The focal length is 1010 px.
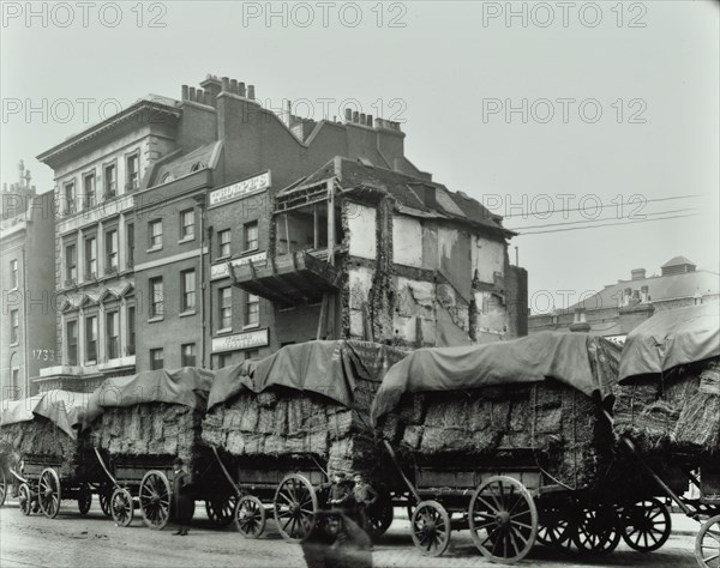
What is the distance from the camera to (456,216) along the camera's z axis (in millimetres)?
43594

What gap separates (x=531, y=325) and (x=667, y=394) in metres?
62.3

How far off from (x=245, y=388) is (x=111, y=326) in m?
32.0

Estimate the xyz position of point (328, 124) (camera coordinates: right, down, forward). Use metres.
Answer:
(-1.51, -7.63, 48.03)

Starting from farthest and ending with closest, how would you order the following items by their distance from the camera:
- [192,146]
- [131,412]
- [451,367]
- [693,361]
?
[192,146] → [131,412] → [451,367] → [693,361]

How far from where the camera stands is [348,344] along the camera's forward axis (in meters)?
17.2

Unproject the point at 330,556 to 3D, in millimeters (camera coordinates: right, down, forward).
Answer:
(-298, 2769, 10234)

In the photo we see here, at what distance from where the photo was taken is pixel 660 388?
12.7 meters

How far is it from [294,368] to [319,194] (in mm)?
22574

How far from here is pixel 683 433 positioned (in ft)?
39.8

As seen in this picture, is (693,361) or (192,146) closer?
(693,361)

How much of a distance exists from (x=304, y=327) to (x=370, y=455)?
74.9ft

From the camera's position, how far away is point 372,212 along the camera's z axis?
1576 inches

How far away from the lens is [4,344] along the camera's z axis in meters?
55.1

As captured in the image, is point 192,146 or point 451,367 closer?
point 451,367

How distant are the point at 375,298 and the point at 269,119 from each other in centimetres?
1150

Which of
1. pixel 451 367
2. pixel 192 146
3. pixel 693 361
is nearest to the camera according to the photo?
pixel 693 361

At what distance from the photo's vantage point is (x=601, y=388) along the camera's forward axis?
13.4 m

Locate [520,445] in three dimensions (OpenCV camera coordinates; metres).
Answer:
(2.25, 2.26, 14.15)

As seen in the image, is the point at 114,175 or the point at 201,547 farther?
the point at 114,175

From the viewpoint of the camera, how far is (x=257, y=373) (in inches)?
720

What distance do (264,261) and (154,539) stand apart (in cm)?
2225

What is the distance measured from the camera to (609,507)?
15.2 meters
